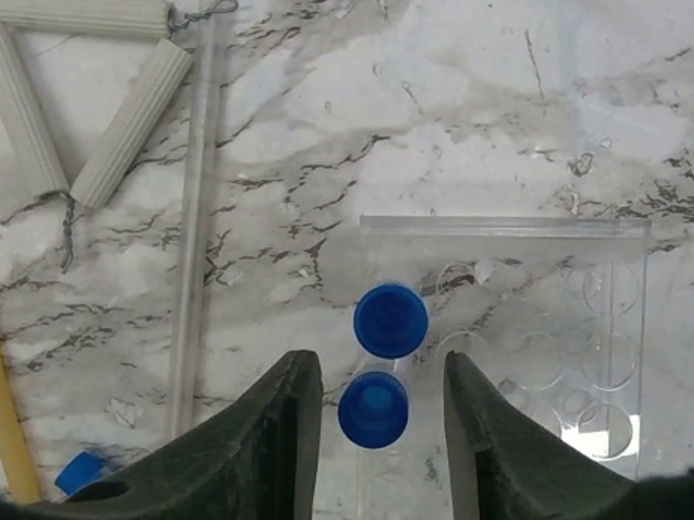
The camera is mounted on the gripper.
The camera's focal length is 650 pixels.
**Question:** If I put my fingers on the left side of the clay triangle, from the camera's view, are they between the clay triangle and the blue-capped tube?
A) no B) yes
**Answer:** A

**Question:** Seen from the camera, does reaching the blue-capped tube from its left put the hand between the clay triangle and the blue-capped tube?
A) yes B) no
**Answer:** A

